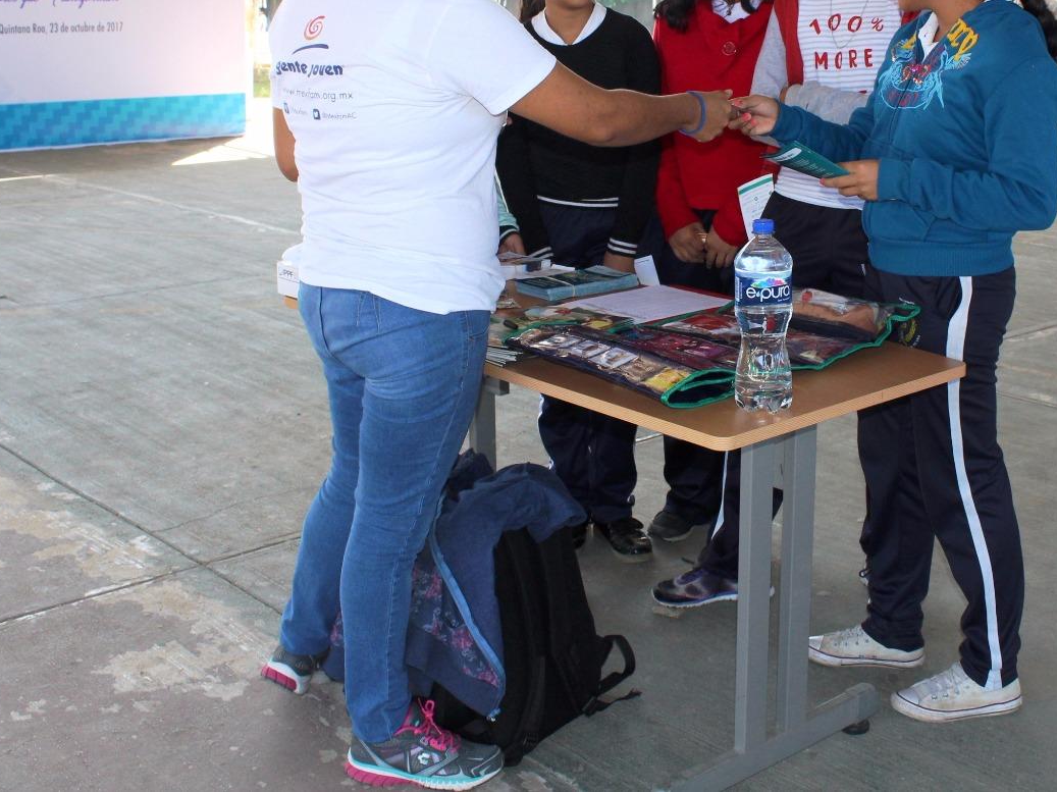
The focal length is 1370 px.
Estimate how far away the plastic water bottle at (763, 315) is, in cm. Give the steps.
Opposite edges: (763, 217), (763, 411)
Actual size ≈ 32.4 cm
Size in the image = 411 - 217 = 194 px
Distance from the camera = focal length · actual size / size in the image = 1370 · 32.4 / 194 = 228.8 cm
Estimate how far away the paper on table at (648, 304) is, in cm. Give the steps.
Opposite edges: (566, 304), (730, 299)
Actual size ≈ 33.4 cm
Size in the image = √((730 - 566)² + (304 - 299)²) = 164 px
Distance from the camera = focal length · actual size / size in the image = 1370 · 33.4 / 164 = 279.0 cm
